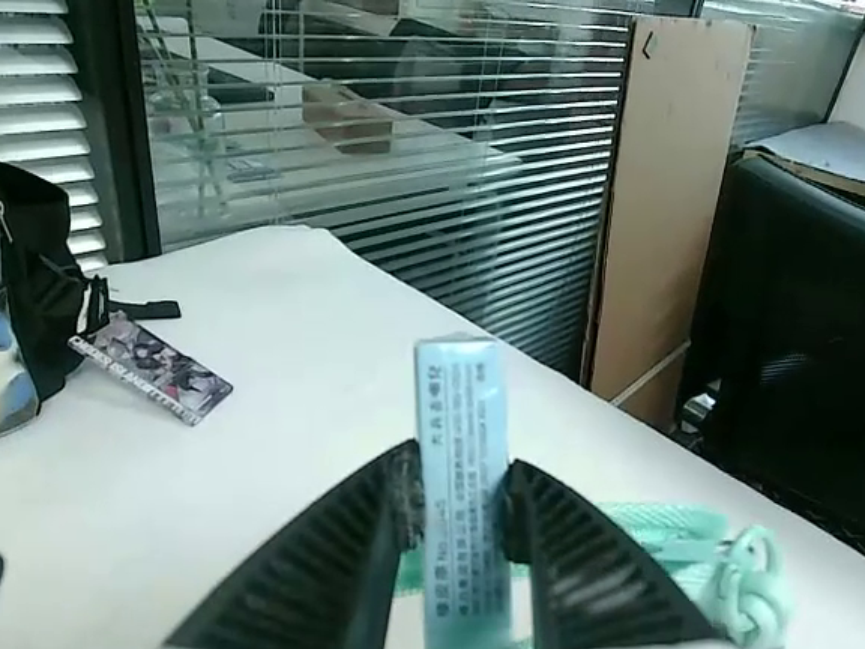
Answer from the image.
Q: Range to the black bag? A rough figure will do.
A: about 41cm
Q: What's the distance from my viewpoint to the printed card? A rough figure will do.
A: about 47cm
Q: How long is the printed card? A rough figure will do.
A: about 9cm
